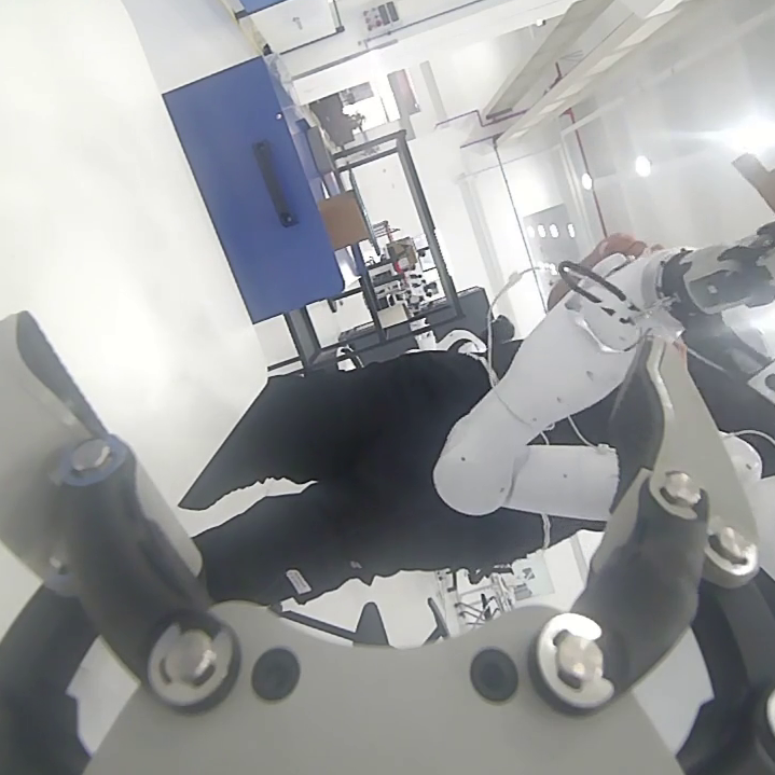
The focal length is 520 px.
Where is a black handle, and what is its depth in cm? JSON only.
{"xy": [261, 150], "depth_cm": 81.2}
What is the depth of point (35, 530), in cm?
7.4
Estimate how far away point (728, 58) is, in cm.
502.8
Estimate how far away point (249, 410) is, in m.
0.715
